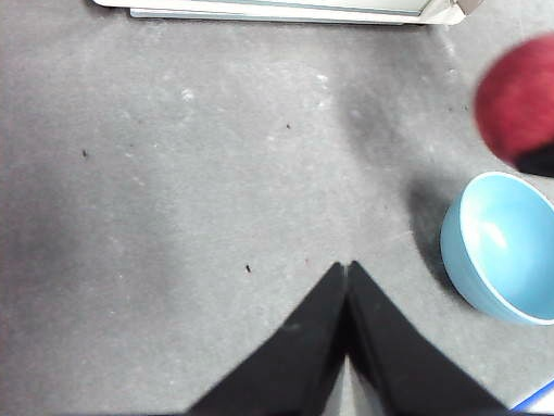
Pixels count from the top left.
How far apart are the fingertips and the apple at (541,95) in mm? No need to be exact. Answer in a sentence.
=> The distance separating the apple at (541,95) from the fingertips is 176 mm.
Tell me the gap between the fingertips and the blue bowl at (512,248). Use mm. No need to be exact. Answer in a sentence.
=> The Euclidean distance from the gripper fingertips to the blue bowl at (512,248) is 344 mm.
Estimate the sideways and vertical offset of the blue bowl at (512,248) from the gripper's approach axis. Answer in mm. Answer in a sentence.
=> Aligning the claw with the blue bowl at (512,248) in the tool frame takes 143 mm to the right and 155 mm down.
